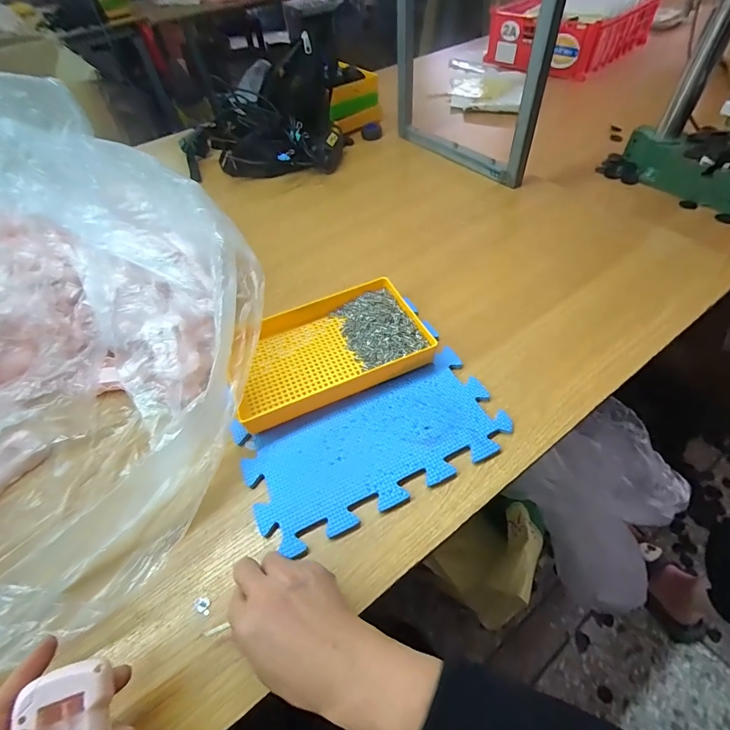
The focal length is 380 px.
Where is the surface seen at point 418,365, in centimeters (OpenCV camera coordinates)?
(6.5, 0.0, 46.2)

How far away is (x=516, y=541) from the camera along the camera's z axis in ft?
2.208

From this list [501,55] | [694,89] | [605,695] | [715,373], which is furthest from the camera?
[501,55]

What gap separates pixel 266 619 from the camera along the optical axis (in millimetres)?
272

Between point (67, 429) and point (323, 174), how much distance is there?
0.670m

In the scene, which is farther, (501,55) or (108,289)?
(501,55)

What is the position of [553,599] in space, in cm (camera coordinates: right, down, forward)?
(47.6, 59.5, 96.4)

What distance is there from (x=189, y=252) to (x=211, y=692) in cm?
49.8

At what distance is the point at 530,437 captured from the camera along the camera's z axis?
0.417 m

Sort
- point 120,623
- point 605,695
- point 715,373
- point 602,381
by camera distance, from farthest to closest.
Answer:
1. point 715,373
2. point 605,695
3. point 602,381
4. point 120,623

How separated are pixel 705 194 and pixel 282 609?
0.954 meters

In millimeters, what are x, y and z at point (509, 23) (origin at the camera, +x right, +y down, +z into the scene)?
(471, -1115, 1241)

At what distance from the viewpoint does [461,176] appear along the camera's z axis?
30.71 inches

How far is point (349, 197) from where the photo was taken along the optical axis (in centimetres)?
76.8

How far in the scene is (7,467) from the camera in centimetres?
43.7

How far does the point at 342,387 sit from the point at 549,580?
0.917m

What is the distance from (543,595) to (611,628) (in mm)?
166

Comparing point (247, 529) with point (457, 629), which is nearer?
point (247, 529)

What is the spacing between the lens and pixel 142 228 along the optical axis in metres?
0.537

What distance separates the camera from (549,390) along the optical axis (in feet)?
1.507

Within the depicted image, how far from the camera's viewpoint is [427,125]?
3.430 feet

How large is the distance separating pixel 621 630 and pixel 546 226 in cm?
97.8

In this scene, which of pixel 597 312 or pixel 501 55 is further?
pixel 501 55
